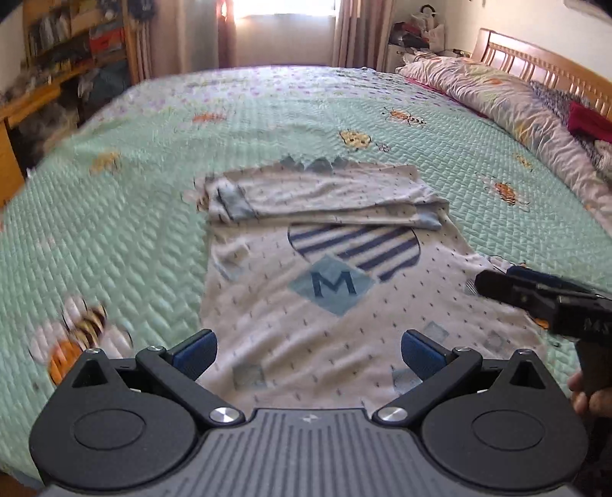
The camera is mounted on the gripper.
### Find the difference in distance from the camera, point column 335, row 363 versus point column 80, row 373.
7.2 in

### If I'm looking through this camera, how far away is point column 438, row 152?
23.0 in

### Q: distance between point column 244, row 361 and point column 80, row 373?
7.2 in

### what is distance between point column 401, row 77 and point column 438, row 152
44.7 in

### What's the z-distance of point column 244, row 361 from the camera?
9.5 in

